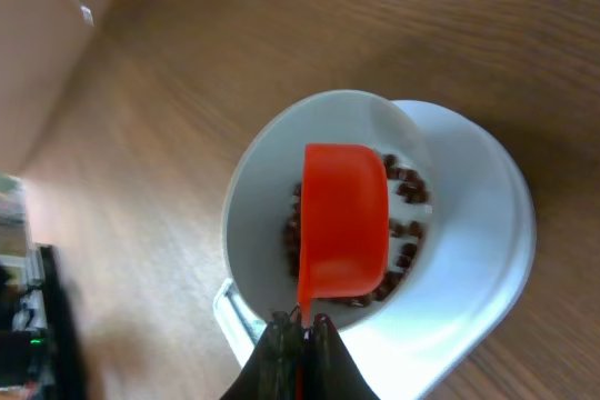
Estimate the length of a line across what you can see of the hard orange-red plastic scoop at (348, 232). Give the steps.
Physical size ≈ 2.6 cm
Edges: (301, 231), (388, 234)
Size in pixels = √((388 − 301)² + (234 − 231)²) = 87 px
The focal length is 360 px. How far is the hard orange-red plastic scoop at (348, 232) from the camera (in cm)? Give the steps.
Depth = focal length × physical size ÷ size in pixels = 360 × 2.6 ÷ 87 = 10.8 cm
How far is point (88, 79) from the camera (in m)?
0.700
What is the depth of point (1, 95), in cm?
74.1
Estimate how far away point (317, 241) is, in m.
0.105
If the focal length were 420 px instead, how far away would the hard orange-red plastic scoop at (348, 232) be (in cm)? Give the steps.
Depth = focal length × physical size ÷ size in pixels = 420 × 2.6 ÷ 87 = 12.6 cm
